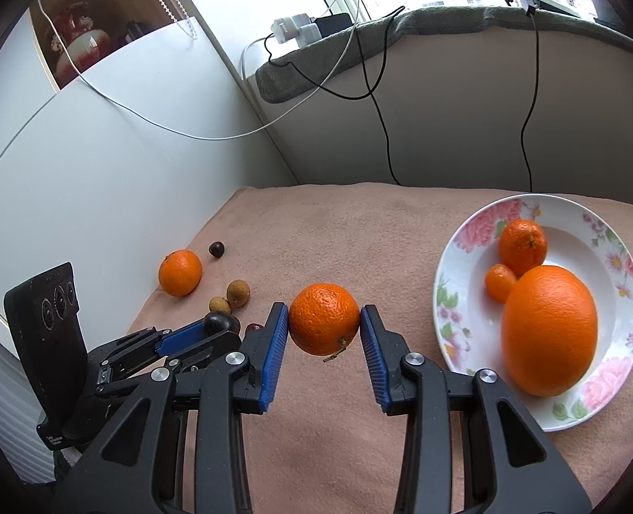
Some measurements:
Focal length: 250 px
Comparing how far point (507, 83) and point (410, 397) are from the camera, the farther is point (507, 83).
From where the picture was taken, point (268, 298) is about 26.3 cm away.
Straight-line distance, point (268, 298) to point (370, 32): 37.6 cm.
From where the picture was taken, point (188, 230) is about 41.0 cm away.
